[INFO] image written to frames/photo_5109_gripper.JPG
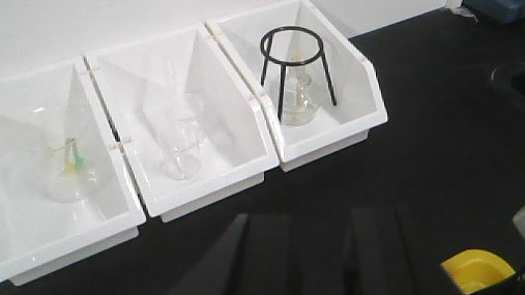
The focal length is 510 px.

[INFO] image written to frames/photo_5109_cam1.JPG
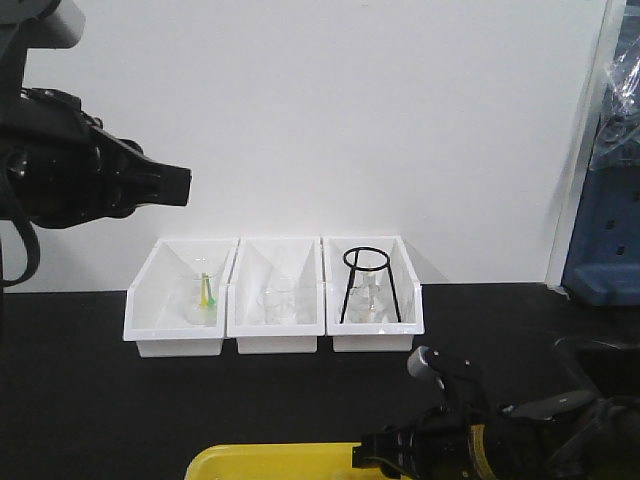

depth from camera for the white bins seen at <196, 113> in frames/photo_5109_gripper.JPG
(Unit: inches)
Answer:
28.3 in.
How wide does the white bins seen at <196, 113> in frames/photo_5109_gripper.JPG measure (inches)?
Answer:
5.9 in.
